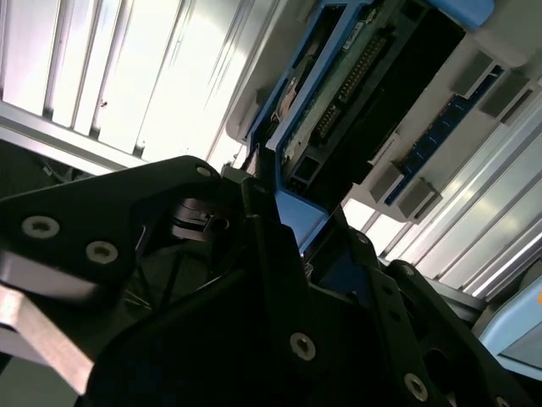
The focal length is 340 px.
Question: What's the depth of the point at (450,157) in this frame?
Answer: about 12 inches

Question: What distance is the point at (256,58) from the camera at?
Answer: about 11 inches

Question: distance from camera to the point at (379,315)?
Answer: about 3 inches

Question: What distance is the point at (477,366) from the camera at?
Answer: about 3 inches

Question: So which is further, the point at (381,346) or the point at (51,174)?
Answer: the point at (51,174)

